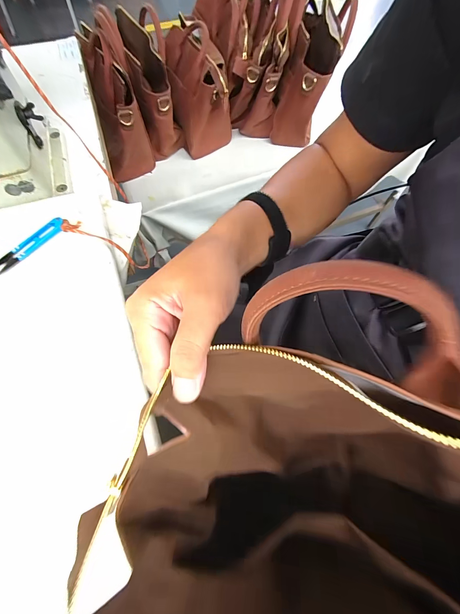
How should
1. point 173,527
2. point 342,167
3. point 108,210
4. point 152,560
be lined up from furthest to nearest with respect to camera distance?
1. point 108,210
2. point 342,167
3. point 173,527
4. point 152,560

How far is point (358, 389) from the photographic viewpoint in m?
0.124

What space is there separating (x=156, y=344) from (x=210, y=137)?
2.191ft

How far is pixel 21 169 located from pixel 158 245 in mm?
450

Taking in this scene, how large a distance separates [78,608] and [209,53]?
84.4 centimetres

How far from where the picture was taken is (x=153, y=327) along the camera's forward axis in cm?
16.8

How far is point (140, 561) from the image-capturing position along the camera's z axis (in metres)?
0.136

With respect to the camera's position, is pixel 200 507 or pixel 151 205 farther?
pixel 151 205

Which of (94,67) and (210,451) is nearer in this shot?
(210,451)

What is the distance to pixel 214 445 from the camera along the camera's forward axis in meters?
0.166

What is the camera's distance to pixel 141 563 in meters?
0.135

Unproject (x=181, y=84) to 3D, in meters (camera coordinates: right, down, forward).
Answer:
(-0.114, -0.522, 0.622)

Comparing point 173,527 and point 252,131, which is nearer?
point 173,527

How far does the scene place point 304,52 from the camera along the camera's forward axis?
0.562 m

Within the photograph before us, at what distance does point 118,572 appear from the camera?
0.421ft

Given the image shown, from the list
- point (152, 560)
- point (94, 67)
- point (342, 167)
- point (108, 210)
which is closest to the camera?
point (152, 560)

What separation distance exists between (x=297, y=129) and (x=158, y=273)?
2.242 feet

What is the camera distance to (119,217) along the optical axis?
0.372 metres

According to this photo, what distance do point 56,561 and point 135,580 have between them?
148.4 cm

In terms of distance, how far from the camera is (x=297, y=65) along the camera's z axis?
22.78 inches

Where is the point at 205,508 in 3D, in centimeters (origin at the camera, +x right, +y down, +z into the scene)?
(-1.8, 14.5, 18.6)

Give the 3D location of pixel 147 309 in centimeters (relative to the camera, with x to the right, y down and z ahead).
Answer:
(-5.4, 0.1, 16.9)

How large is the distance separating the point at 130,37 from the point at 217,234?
720mm
